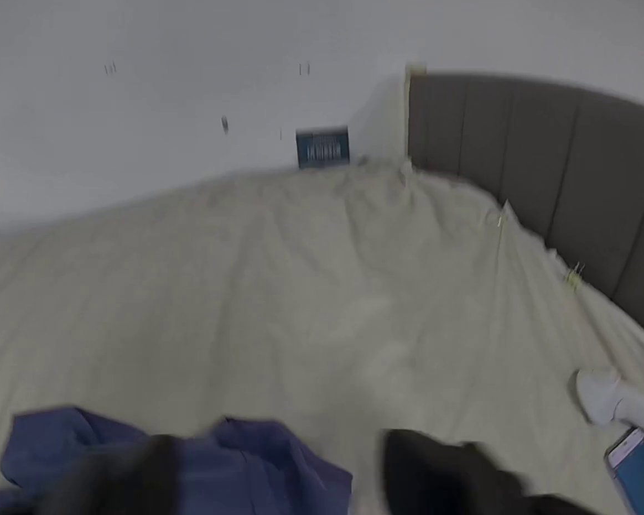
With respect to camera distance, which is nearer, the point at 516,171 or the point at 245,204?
the point at 516,171

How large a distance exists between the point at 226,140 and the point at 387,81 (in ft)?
1.908

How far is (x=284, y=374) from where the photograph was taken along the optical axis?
0.986 ft

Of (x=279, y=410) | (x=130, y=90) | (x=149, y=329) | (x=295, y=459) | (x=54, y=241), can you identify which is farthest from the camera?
(x=130, y=90)

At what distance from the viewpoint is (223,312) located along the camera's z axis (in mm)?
383

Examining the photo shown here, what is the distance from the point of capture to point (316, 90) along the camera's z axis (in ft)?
3.122

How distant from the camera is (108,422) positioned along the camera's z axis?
0.238 metres

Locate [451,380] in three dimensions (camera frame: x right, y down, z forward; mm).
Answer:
(132, 118, 282)

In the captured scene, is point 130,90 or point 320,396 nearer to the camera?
point 320,396

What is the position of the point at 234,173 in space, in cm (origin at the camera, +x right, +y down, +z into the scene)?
(-29.2, -29.0, 102.4)

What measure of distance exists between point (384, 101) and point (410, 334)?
3.040ft

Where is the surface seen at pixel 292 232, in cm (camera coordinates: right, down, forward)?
(-5.2, -4.6, 55.6)

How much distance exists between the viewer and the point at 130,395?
27.2 centimetres

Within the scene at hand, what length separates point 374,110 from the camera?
1020 millimetres

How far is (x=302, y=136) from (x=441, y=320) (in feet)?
2.769

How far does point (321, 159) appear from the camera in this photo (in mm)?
1066

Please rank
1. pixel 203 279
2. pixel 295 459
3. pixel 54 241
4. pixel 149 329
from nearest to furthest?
1. pixel 295 459
2. pixel 149 329
3. pixel 203 279
4. pixel 54 241

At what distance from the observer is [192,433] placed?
0.242 m

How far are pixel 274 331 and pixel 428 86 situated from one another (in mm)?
806

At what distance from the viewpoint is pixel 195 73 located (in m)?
0.837

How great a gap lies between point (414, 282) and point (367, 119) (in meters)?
0.802

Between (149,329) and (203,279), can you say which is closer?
(149,329)

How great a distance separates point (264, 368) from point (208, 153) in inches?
34.29
